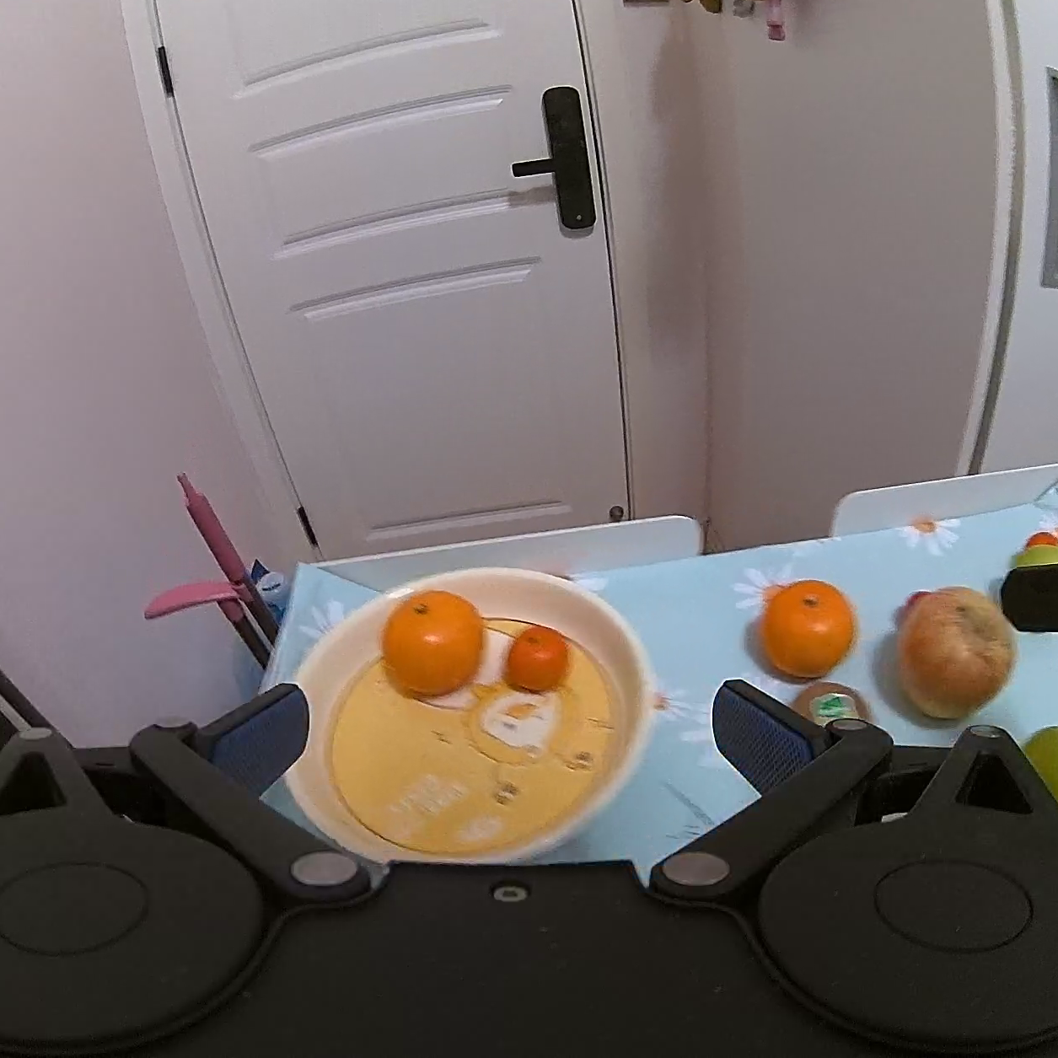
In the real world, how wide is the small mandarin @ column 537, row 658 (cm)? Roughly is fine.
4
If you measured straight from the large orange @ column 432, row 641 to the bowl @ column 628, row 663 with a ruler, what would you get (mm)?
107
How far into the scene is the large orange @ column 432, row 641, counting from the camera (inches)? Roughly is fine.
13
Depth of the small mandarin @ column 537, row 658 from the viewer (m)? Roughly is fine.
0.34
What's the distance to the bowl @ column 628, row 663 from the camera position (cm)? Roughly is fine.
33
